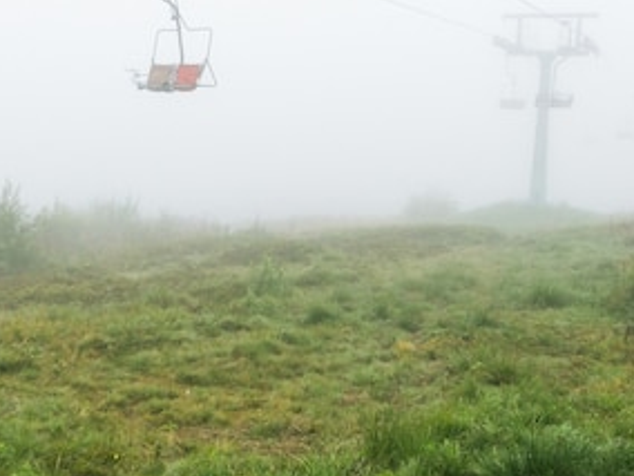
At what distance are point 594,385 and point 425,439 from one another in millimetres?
2380

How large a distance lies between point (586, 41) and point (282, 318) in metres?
32.3

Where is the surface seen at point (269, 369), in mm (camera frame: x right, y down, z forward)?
(-526, 1376, 6950)

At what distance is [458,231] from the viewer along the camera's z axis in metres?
20.0

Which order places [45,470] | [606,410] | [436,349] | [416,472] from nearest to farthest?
[416,472] < [45,470] < [606,410] < [436,349]

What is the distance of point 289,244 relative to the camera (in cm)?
1580

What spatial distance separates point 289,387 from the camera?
20.8 ft

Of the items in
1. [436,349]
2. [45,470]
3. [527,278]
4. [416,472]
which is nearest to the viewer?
[416,472]

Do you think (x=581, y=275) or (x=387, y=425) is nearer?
(x=387, y=425)

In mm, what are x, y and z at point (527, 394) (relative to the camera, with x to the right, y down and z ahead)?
(1689, 1256, 5534)

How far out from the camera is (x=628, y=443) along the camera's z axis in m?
4.21

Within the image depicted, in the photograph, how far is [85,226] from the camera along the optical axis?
22.0 metres

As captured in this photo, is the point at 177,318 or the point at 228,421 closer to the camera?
the point at 228,421

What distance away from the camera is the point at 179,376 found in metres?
6.71

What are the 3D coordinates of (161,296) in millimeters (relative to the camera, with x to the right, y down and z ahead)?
(-2429, 894, 10055)

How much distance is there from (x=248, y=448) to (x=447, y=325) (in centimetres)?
414

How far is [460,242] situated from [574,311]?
31.3 ft

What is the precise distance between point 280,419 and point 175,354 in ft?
7.15

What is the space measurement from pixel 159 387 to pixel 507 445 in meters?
3.41

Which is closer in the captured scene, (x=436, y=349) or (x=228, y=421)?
(x=228, y=421)

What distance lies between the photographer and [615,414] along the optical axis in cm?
517

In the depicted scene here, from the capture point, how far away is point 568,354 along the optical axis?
23.6 feet

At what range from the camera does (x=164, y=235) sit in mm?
22035
